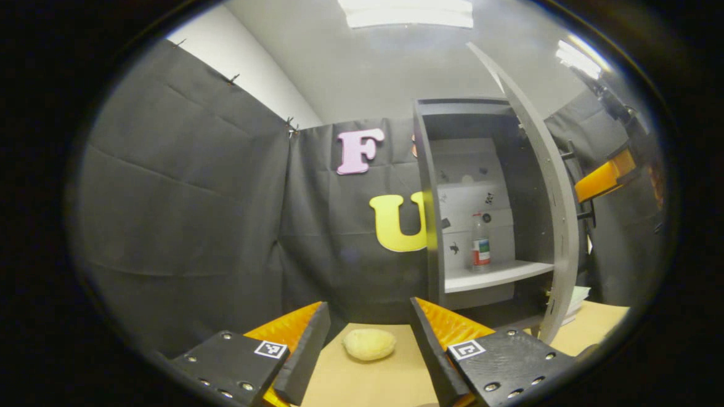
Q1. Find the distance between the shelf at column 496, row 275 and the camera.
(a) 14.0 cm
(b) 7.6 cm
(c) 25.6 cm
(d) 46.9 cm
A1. (d) 46.9 cm

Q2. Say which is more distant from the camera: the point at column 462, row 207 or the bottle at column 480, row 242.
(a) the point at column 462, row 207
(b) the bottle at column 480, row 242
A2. (a) the point at column 462, row 207

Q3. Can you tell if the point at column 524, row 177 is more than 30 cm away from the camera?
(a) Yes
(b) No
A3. (a) Yes

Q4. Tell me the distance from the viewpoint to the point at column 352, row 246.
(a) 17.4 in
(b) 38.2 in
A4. (b) 38.2 in

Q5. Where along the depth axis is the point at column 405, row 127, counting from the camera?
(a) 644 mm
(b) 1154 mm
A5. (b) 1154 mm

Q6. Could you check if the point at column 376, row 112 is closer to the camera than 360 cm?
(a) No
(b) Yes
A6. (b) Yes

